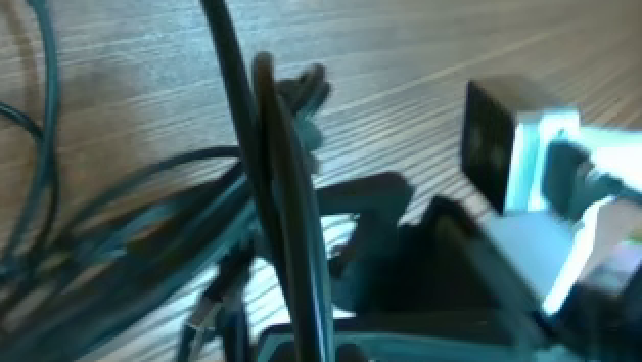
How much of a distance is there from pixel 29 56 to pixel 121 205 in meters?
0.076

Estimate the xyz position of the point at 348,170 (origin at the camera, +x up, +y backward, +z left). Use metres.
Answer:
(0.007, -0.400, -0.016)

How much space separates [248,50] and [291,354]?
0.256 meters

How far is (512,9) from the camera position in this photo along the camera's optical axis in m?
0.502

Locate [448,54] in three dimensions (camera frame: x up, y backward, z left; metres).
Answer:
(0.087, -0.452, -0.088)

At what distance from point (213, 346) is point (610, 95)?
508mm

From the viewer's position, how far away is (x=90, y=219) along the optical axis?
28.4 cm

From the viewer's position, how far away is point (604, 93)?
662 millimetres

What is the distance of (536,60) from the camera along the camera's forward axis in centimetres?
54.4

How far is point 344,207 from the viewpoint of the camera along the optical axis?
0.268m

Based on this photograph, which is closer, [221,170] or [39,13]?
[39,13]

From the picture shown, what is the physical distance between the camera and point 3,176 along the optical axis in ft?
0.830

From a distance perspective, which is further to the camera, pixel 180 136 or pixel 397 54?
pixel 397 54

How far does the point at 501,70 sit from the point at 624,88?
269mm

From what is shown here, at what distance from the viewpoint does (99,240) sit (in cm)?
28.7

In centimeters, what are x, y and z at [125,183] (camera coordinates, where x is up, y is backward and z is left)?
(-0.1, -29.2, 8.6)

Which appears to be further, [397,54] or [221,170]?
[397,54]

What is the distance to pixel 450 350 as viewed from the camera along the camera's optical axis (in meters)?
0.184

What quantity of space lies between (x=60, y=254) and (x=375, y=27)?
0.716ft

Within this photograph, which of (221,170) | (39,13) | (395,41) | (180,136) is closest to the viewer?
(39,13)

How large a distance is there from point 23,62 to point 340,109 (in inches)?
7.17

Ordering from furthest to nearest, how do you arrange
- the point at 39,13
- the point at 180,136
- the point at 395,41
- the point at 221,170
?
the point at 395,41 → the point at 221,170 → the point at 180,136 → the point at 39,13

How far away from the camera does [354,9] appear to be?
0.375 metres
